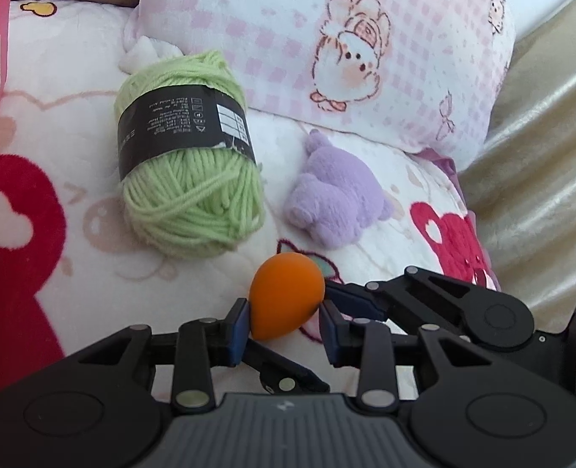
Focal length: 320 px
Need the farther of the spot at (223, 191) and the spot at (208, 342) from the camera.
spot at (223, 191)
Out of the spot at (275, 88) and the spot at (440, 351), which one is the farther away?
spot at (275, 88)
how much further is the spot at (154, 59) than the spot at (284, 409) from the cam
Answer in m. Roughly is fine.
0.14
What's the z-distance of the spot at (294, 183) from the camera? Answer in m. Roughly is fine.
0.25
